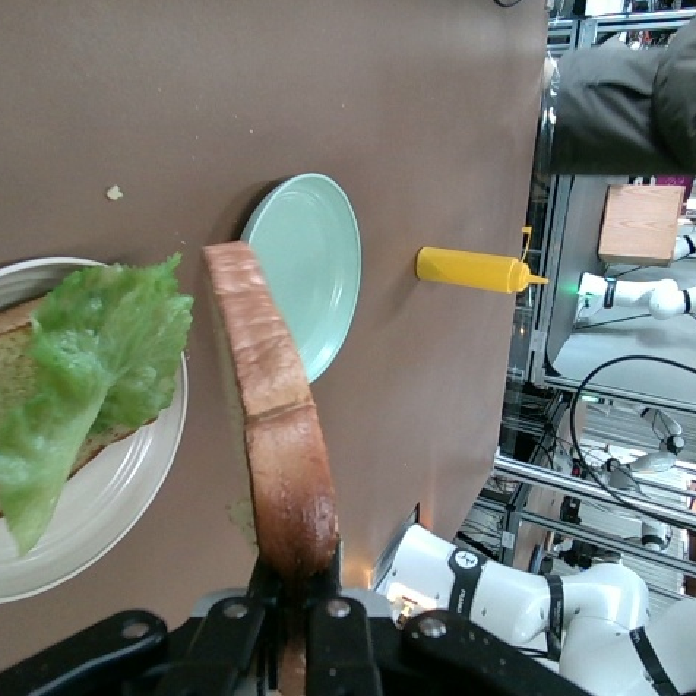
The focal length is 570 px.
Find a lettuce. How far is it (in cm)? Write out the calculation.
Pixel: (111, 326)
Opposite edges: (42, 534), (132, 268)
Size in pixels = sqrt((132 - 42)**2 + (534 - 268)**2) = 281 px
Real size ~ 15.2 cm
Distance = focal length * real size / size in pixels = 570 * 15.2 / 281 = 30.8 cm
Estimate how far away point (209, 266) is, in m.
0.184
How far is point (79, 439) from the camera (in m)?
0.290
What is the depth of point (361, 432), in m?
0.766
